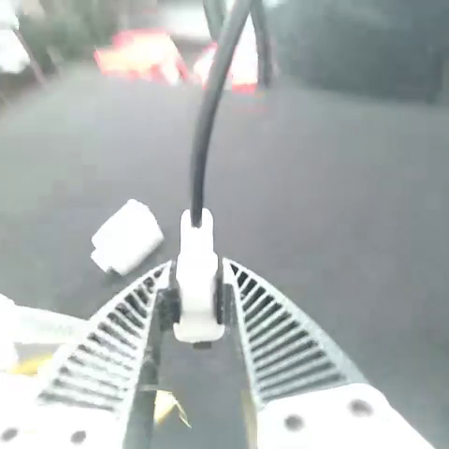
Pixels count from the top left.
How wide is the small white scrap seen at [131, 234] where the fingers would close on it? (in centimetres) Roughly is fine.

6

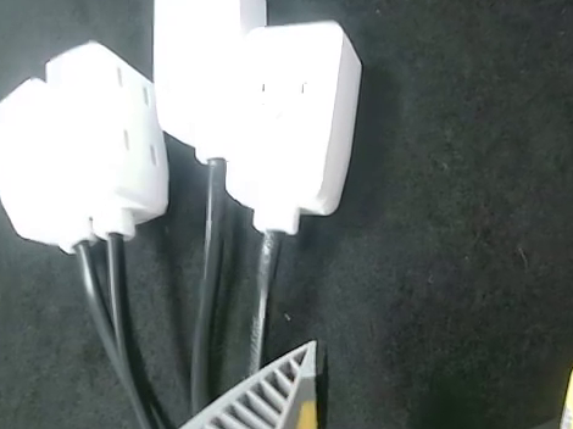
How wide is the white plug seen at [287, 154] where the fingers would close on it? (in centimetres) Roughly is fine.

3

